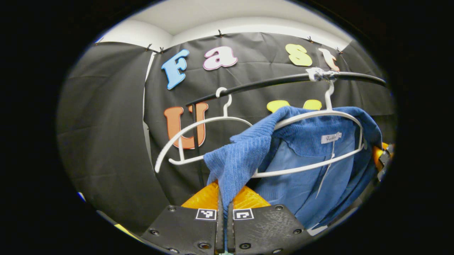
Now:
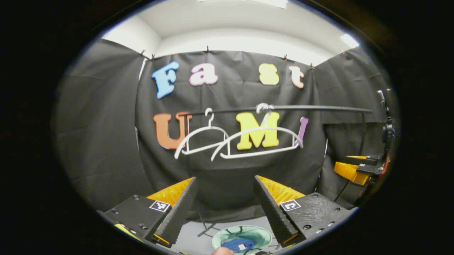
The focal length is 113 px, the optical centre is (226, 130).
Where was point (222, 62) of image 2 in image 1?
[240, 44]
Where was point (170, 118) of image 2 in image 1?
[182, 111]
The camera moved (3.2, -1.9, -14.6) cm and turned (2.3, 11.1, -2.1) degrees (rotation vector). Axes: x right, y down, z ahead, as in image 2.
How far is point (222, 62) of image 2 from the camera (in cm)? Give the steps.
In image 1: (240, 44)
Lens distortion: too large to triangulate
Depth ≈ 68.8 cm
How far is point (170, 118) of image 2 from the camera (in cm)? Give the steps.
In image 1: (182, 111)
Lens distortion: too large to triangulate
Depth ≈ 66.7 cm
